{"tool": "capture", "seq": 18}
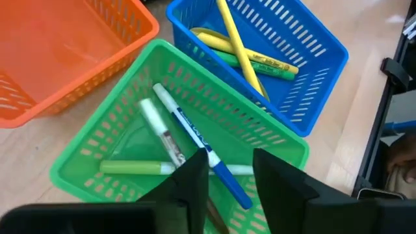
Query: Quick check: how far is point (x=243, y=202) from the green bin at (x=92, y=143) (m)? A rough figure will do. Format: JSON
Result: {"result_m": 0.13}
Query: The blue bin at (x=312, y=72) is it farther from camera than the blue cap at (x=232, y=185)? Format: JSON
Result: {"result": true}
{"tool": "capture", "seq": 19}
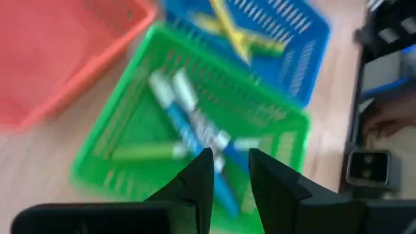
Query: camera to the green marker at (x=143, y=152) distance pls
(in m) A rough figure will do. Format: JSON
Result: {"result_m": 0.17}
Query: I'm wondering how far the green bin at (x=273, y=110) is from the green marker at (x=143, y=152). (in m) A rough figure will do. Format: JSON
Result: {"result_m": 0.12}
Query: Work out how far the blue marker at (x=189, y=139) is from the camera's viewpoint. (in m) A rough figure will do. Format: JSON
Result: {"result_m": 0.17}
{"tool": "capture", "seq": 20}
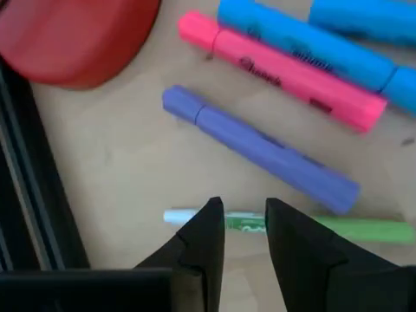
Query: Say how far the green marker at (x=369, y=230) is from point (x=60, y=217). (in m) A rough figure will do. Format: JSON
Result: {"result_m": 0.22}
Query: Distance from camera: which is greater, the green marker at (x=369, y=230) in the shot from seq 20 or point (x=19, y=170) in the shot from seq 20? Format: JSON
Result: {"result": "point (x=19, y=170) in the shot from seq 20"}
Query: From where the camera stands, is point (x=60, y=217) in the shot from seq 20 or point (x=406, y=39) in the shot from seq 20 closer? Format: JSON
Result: {"result": "point (x=406, y=39) in the shot from seq 20"}
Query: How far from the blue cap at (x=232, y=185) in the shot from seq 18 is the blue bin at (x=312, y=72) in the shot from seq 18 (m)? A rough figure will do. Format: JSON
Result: {"result_m": 0.16}
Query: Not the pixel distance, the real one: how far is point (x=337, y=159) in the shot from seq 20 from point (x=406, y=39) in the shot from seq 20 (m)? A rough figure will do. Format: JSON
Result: {"result_m": 0.07}
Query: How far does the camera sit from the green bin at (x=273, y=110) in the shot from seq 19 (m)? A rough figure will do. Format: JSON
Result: {"result_m": 0.19}
